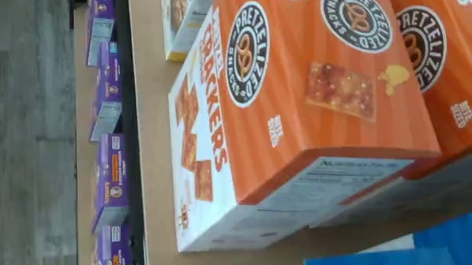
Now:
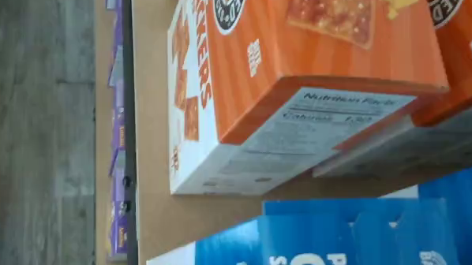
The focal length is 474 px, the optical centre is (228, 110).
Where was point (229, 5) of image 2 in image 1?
[245, 82]
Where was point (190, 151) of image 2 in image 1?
[202, 210]
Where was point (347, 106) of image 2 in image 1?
[356, 169]
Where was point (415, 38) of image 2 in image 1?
[410, 110]
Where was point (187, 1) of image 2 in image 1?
[194, 71]
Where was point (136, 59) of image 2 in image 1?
[140, 122]
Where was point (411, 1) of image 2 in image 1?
[404, 79]
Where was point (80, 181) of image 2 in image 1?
[61, 240]
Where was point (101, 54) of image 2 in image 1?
[82, 110]
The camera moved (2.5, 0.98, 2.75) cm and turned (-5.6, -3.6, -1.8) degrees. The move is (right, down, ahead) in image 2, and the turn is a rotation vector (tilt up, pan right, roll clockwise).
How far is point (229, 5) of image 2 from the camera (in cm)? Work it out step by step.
Same point in image 1: (245, 82)
Lens distortion: small
With the camera's turn undone = (245, 82) rotated by (5.6, 3.6, 1.8) degrees = (277, 36)
Disparity in x = 277 - 229 = 48 px
Pixels from centre = 277 - 228 = 49 px
Depth = (focal length * move right - pixels from centre * move ahead) / disparity = (474 * 2.5 - 49 * 2.75) / 48 = (1185 - 134.75) / 48 = 1050.25 / 48 = 21.9 cm
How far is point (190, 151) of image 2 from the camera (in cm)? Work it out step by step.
Same point in image 1: (202, 210)
Lens distortion: small
With the camera's turn undone = (202, 210) rotated by (5.6, 3.6, 1.8) degrees = (230, 162)
Disparity in x = 230 - 190 = 40 px
Pixels from centre = 230 - 228 = 2 px
Depth = (focal length * move right - pixels from centre * move ahead) / disparity = (474 * 2.5 - 2 * 2.75) / 40 = (1185 - 5.5) / 40 = 1179.5 / 40 = 29.5 cm
